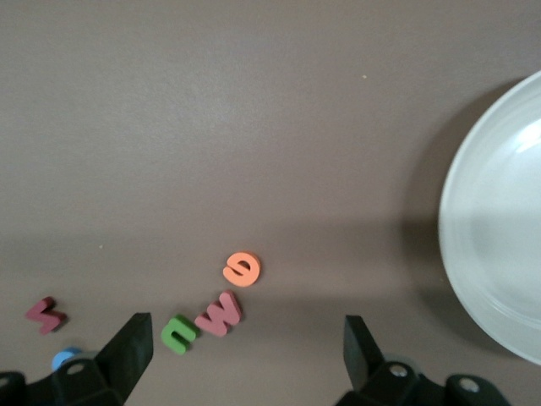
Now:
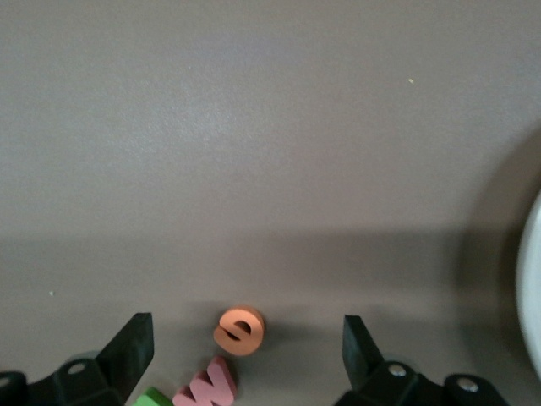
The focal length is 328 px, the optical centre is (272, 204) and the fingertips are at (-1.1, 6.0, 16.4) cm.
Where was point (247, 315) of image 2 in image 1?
[247, 256]
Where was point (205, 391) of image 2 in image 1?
[218, 313]
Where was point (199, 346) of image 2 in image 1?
[213, 282]
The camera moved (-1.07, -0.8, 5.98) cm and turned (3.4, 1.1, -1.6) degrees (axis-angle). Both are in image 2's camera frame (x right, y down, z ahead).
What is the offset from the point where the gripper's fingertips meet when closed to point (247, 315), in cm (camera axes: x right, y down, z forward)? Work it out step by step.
In image 1: (247, 256)
Lens distortion: small
With the camera's turn undone = (247, 256) rotated by (-3.4, -1.1, 1.6) degrees = (239, 275)
Disparity in y = 275 - 315 = -40 px
Pixels from centre = 275 - 204 = 71 px
Depth = (focal length * move down - pixels from centre * move ahead) / disparity = (328 * (-0.8) - 71 * 5.98) / (-40) = (-262.4 - 424.58) / (-40) = -686.98 / (-40) = 17.2 cm
Right of the camera = (x - centre x) * depth / focal length = (247 - 272) * 17.2 / 328 = -1.3 cm
Down from the camera = (y - centre y) * depth / focal length = (315 - 204) * 17.2 / 328 = 5.8 cm
Offset = (right, down, depth) - fingertips = (-1.3, 5.8, 17.2) - (-1.1, 6.0, 16.4) = (-0.2, -0.2, 0.8) cm
If I closed now, would that point be between the fingertips? maybe
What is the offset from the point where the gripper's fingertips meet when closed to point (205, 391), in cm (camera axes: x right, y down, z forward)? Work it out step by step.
In image 1: (218, 313)
Lens distortion: small
With the camera's turn undone = (218, 313) rotated by (-3.4, -1.1, 1.6) degrees = (207, 334)
Disparity in y = 334 - 391 = -57 px
Pixels from centre = 334 - 204 = 130 px
Depth = (focal length * move down - pixels from centre * move ahead) / disparity = (328 * (-0.8) - 130 * 5.98) / (-57) = (-262.4 - 777.4) / (-57) = -1039.8 / (-57) = 18.2 cm
Right of the camera = (x - centre x) * depth / focal length = (205 - 272) * 18.2 / 328 = -3.7 cm
Down from the camera = (y - centre y) * depth / focal length = (391 - 204) * 18.2 / 328 = 10.4 cm
Offset = (right, down, depth) - fingertips = (-3.7, 10.4, 18.2) - (-1.1, 6.0, 16.4) = (-2.6, 4.4, 1.8) cm
If I closed now, would that point be between the fingertips? no
